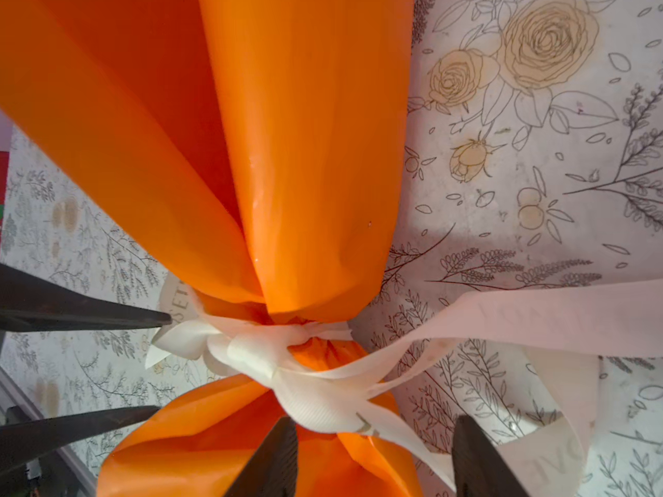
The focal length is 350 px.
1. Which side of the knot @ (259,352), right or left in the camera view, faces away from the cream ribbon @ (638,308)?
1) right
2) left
2
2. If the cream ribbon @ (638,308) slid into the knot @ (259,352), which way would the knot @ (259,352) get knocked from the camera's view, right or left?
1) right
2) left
2
